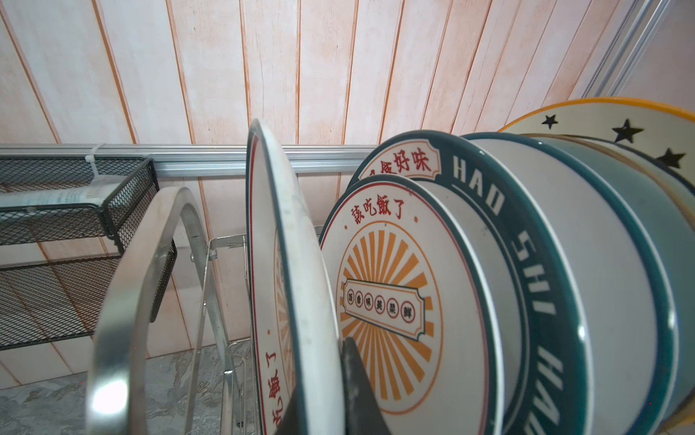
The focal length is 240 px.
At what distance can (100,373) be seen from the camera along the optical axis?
3.09 inches

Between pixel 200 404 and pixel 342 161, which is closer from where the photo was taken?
pixel 342 161

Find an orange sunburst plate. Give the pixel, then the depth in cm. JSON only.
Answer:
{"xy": [286, 226], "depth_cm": 7.4}

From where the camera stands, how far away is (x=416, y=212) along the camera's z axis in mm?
133

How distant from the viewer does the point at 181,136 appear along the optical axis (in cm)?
32.4

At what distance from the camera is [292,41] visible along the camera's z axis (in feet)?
1.020

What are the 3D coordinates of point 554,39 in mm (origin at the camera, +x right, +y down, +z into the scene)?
(376, -276, 411)

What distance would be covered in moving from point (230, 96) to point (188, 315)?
382 mm

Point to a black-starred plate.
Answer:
[624, 128]

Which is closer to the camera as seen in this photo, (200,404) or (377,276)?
(377,276)

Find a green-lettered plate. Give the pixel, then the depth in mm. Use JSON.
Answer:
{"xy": [527, 245], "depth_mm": 91}

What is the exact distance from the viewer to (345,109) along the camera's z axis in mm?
372

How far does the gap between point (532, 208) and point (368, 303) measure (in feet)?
0.394

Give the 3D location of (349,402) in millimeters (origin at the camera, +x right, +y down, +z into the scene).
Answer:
(4, 44, 61)

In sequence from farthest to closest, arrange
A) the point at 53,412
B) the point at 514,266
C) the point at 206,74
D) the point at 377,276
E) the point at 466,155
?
the point at 53,412
the point at 206,74
the point at 377,276
the point at 466,155
the point at 514,266

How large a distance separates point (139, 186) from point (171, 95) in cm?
11.5

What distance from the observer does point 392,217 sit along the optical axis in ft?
0.494

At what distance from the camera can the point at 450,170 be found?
0.411 ft

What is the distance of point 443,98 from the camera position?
411 mm
